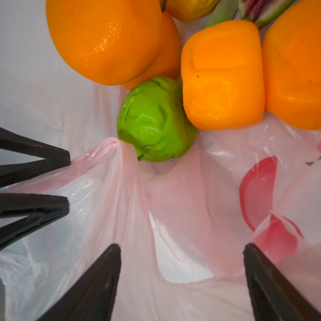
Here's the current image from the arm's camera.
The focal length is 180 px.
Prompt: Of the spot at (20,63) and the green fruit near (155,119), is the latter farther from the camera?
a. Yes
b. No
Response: b.

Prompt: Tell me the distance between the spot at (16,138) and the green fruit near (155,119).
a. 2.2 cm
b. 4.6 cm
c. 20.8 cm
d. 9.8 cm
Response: d.

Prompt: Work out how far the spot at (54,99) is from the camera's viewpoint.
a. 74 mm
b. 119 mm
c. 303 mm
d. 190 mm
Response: c.

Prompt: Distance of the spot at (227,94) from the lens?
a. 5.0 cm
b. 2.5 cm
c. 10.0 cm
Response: c.

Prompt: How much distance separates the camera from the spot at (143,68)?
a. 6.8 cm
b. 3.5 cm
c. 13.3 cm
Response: c.

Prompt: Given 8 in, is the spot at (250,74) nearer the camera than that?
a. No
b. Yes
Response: b.

